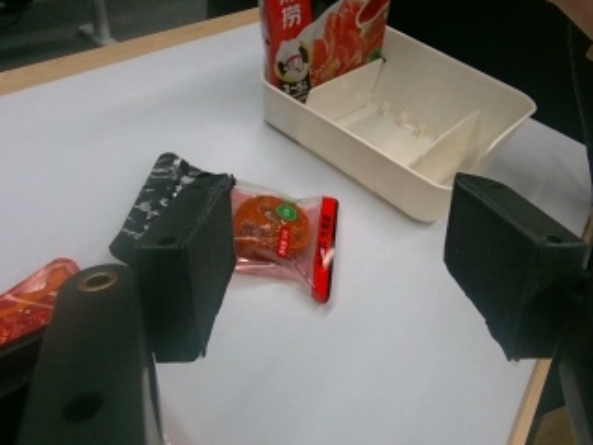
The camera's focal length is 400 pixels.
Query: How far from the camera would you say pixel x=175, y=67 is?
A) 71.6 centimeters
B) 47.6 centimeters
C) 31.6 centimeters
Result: B)
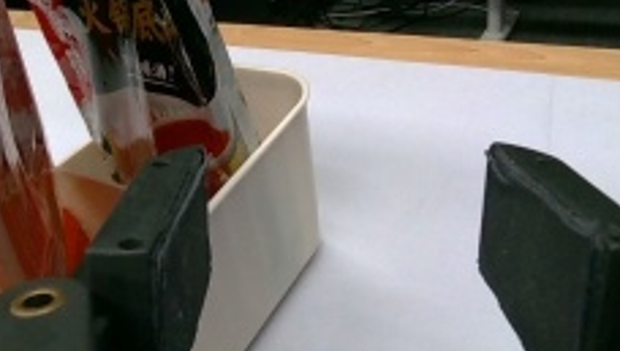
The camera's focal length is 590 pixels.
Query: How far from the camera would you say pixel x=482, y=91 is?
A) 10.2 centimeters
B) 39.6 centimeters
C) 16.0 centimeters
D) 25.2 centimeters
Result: B)
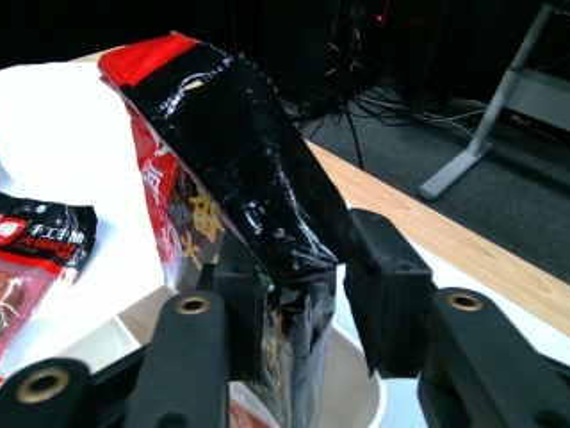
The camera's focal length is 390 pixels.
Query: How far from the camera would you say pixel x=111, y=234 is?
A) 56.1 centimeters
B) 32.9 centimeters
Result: B)
